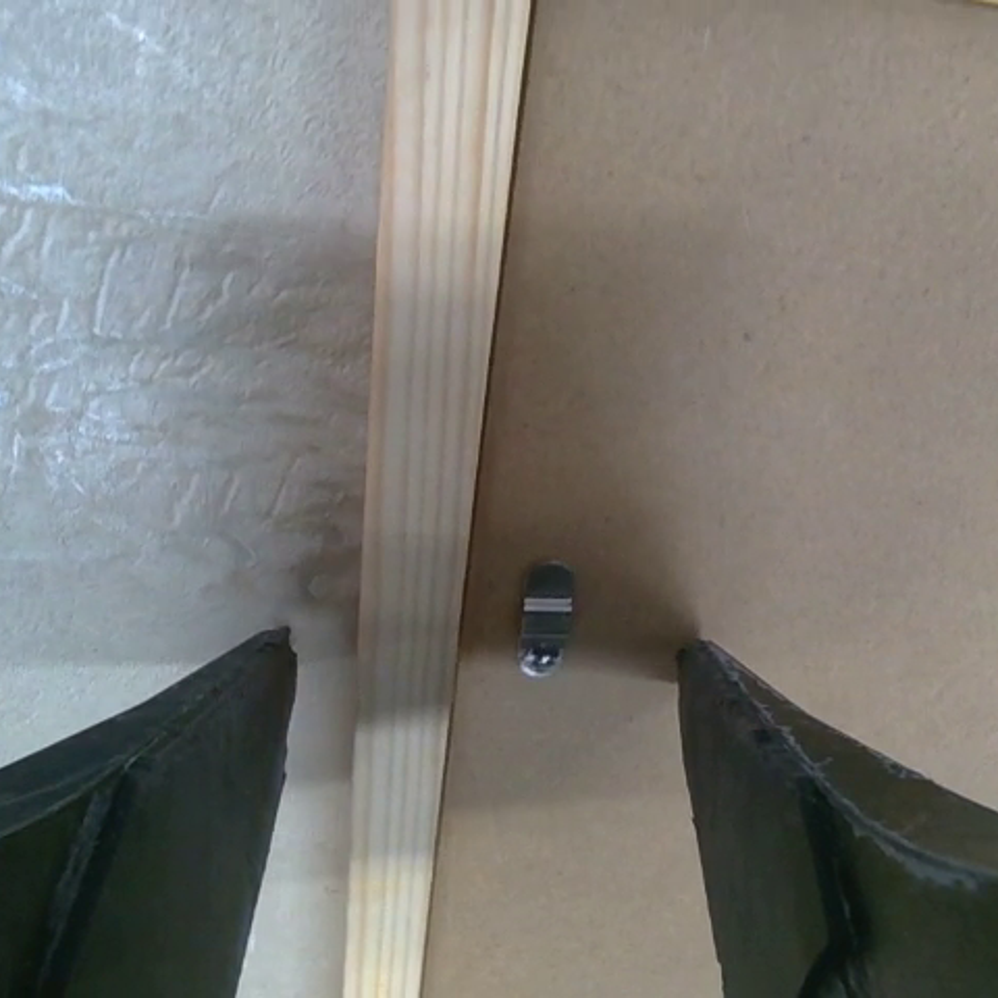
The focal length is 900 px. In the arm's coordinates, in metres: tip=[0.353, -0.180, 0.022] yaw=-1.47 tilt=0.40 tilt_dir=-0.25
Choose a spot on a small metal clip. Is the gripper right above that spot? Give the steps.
Small metal clip: at (549, 591)
Spot straight below the gripper: (484, 633)
Error right in the picture ≈ 0.011 m
Error up in the picture ≈ 0.009 m
Picture right, in the arm's axes = (cos(yaw), sin(yaw)) = (cos(-1.47), sin(-1.47)) = (0.101, -0.995)
Picture up, in the arm's axes = (-sin(yaw), cos(yaw)) = (0.995, 0.101)
Move = error right · picture right + error up · picture up = 0.011 · (0.101, -0.995) + 0.009 · (0.995, 0.101) = (0.010, -0.010) m
Target = tip + move = (0.353, -0.180) + (0.010, -0.010) = (0.363, -0.190) m
Distance to move = √(0.010² + (-0.010)²) = 0.014 m
Lined up (within 0.02 m)? 0.014 < 0.02, so yes
